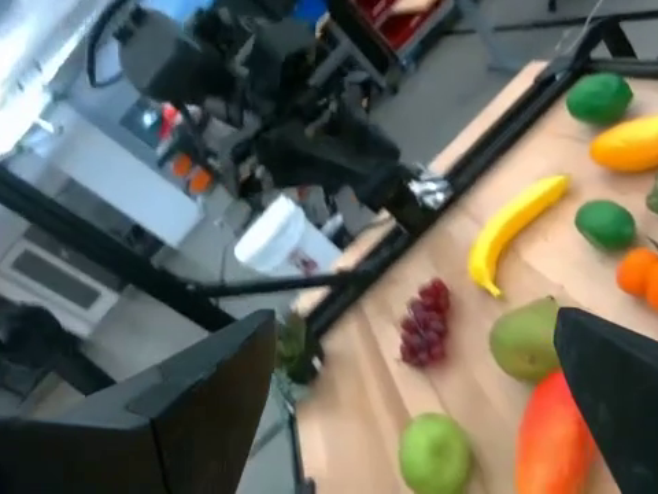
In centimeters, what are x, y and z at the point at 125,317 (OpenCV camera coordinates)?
(-236.4, 82.8, 541.2)

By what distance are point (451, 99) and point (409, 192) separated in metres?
2.747

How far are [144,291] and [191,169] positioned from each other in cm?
205.4

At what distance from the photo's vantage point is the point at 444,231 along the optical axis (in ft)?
2.355

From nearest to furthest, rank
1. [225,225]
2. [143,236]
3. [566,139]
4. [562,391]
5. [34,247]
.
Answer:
[562,391], [566,139], [225,225], [34,247], [143,236]

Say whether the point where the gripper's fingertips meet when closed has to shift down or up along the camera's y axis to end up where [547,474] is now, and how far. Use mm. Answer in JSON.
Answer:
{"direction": "down", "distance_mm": 153}

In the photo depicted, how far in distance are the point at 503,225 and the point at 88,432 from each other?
1.919 feet

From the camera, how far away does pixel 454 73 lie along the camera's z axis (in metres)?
3.470

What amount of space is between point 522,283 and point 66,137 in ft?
18.457

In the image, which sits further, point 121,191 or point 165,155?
point 121,191

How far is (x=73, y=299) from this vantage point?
210.53 inches

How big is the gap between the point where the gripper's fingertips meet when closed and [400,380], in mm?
506

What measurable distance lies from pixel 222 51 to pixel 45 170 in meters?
5.585

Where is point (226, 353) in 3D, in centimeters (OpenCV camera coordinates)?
(-1.8, 1.9, 8.1)

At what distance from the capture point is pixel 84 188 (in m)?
5.267

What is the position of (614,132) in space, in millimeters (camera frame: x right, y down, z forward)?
(332, -133, 483)

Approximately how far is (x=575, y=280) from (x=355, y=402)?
1.109ft

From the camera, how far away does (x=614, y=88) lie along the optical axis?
537 millimetres

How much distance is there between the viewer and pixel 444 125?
2971 millimetres

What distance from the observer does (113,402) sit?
0.065 meters

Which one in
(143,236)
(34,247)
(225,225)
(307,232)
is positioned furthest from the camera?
(143,236)

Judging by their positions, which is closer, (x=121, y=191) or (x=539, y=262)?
(x=539, y=262)

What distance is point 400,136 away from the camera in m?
3.456

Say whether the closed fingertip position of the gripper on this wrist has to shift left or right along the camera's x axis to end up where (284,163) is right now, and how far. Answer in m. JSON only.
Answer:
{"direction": "left", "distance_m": 0.058}

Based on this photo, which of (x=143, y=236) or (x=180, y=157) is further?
(x=143, y=236)

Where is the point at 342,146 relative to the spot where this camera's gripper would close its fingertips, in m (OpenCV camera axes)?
(-0.008, -0.116, 0.321)

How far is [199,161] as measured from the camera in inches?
103.78
